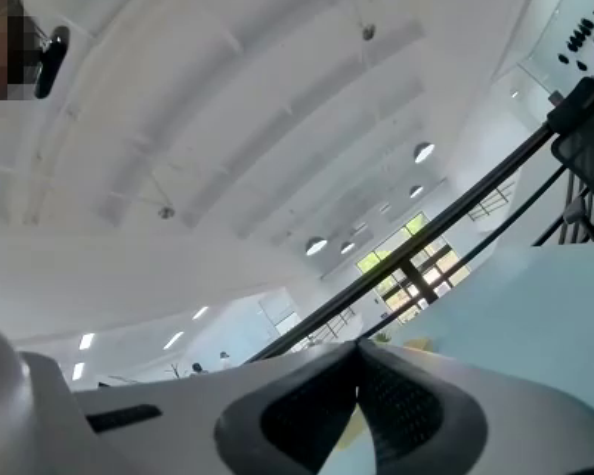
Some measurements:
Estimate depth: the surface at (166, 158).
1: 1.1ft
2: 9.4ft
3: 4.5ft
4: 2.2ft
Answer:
2: 9.4ft
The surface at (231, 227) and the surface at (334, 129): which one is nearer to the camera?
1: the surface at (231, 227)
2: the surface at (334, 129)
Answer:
2: the surface at (334, 129)
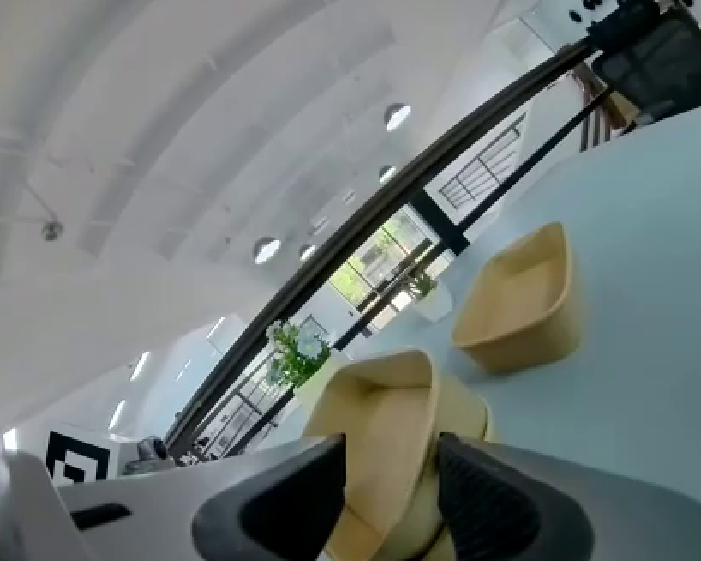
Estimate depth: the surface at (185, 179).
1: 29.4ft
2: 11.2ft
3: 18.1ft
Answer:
2: 11.2ft
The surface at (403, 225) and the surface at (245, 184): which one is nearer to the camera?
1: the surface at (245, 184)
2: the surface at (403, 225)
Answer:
1: the surface at (245, 184)
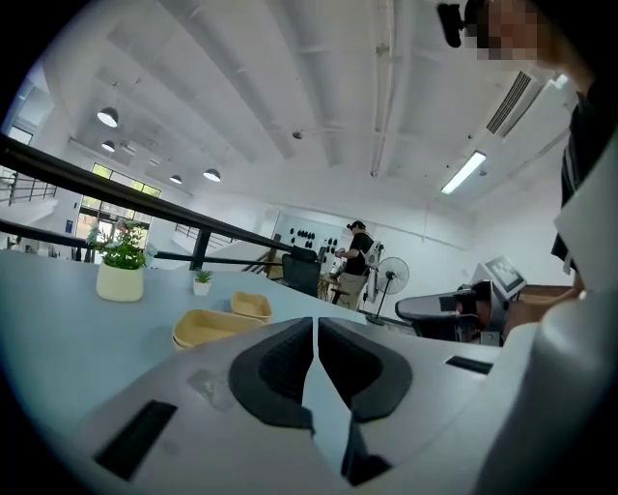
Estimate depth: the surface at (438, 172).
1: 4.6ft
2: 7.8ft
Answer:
2: 7.8ft
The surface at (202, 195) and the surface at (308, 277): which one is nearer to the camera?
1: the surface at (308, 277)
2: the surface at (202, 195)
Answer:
1: the surface at (308, 277)
